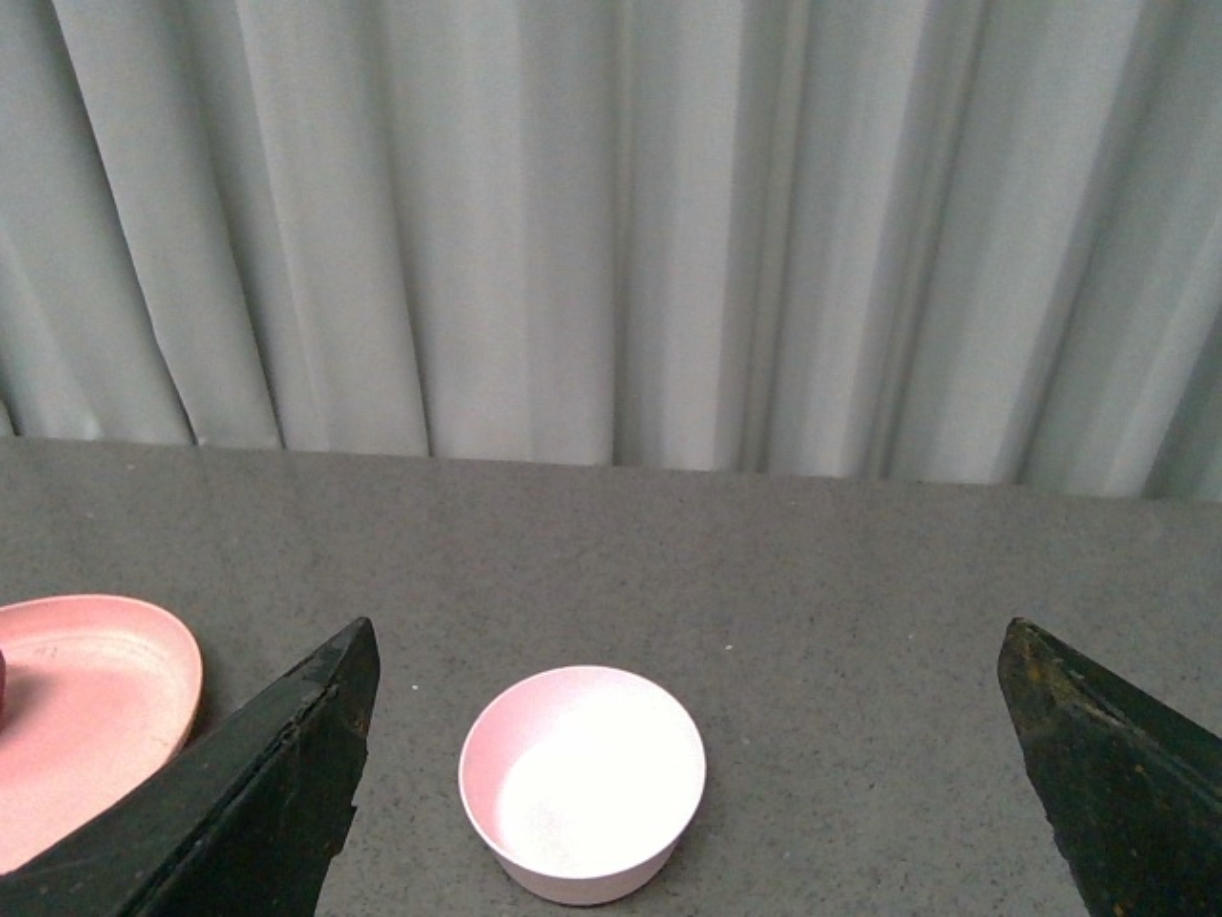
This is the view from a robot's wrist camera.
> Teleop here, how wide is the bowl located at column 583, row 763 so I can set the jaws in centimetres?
11.9
